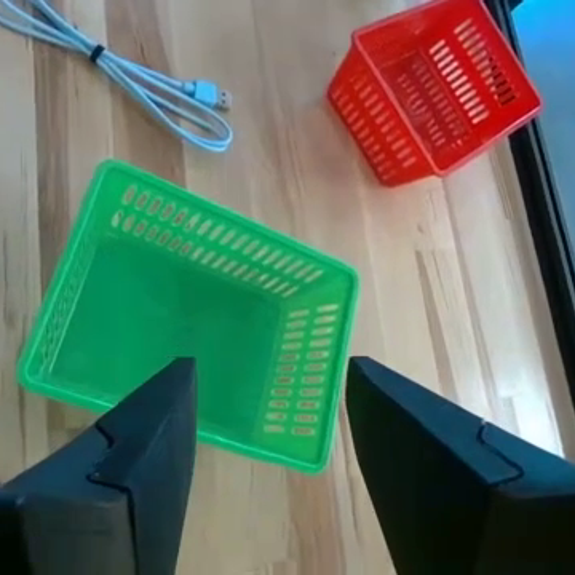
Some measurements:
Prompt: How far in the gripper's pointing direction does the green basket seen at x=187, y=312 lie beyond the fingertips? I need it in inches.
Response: 7.1 inches

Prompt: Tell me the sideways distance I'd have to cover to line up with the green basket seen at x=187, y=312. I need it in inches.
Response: Left 1.4 inches

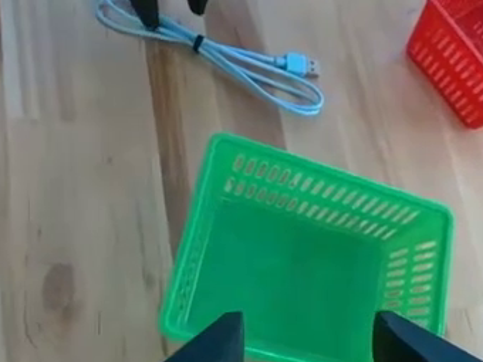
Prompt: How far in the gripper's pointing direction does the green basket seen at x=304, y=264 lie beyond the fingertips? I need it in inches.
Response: 7.2 inches

